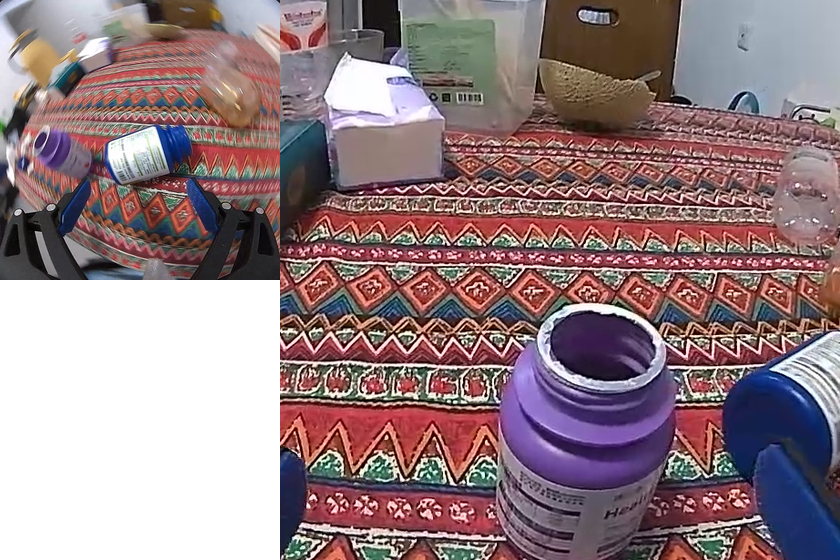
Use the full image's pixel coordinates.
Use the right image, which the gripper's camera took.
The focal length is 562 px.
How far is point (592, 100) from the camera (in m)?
0.591
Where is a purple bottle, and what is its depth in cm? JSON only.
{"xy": [582, 435], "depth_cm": 16.6}
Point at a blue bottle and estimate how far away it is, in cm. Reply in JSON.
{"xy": [811, 399], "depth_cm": 20.7}
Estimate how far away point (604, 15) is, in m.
1.173
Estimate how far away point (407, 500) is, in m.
0.231
